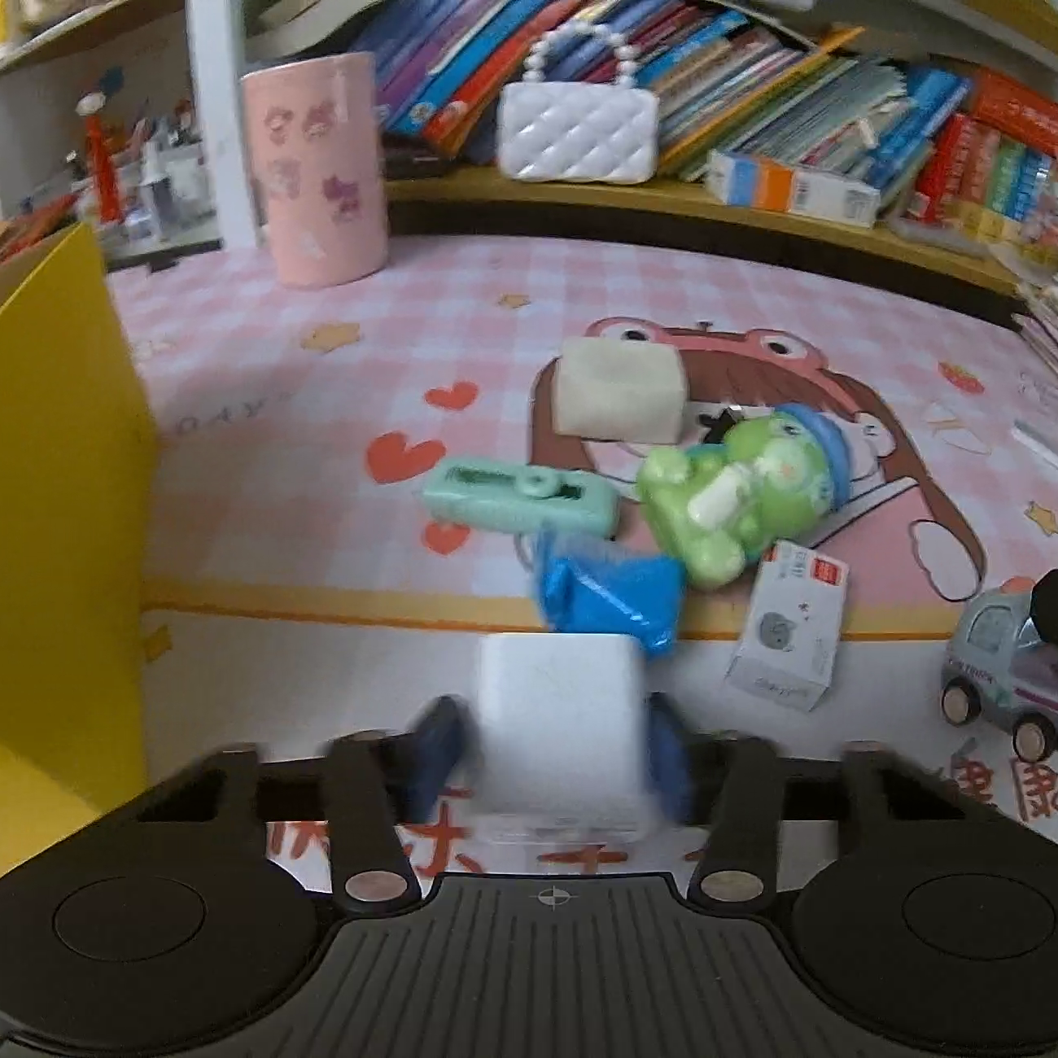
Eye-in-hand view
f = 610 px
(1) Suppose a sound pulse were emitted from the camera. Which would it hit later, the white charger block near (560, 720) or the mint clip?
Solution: The mint clip.
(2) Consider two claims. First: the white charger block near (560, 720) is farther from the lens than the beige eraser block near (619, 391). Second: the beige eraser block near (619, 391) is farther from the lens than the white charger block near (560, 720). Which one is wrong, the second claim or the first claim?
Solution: The first claim.
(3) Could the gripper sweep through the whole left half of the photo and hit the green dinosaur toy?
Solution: No.
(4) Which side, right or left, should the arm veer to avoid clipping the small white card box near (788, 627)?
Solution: Left.
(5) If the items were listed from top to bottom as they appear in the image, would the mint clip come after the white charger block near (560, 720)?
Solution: No.
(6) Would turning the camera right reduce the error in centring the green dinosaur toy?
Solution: Yes.
